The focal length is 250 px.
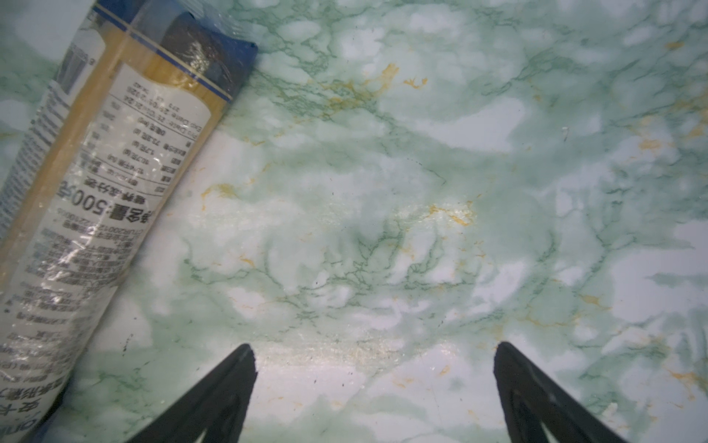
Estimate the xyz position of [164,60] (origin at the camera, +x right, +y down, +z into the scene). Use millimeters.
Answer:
(-100, -69, 119)

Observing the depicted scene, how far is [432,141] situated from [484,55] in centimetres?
5.5

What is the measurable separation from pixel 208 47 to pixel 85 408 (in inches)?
8.66

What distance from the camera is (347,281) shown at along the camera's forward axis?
0.15 metres

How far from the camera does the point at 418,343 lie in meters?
0.16

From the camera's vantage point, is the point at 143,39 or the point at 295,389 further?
the point at 295,389

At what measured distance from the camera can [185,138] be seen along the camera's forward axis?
13.2 cm

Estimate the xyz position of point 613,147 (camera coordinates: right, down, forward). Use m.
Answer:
(0.146, -0.038, 0.150)

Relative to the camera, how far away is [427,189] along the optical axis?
5.92 inches

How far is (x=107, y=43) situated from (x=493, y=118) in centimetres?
19.9

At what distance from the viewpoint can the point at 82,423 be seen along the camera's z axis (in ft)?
0.52

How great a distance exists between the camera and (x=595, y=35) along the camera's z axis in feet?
0.48

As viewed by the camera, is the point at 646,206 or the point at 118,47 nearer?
the point at 118,47

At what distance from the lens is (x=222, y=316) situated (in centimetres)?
15.4

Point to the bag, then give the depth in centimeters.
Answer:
(96, 192), 12.0 centimeters

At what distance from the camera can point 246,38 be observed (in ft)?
0.48

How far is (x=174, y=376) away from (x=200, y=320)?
3.8 centimetres
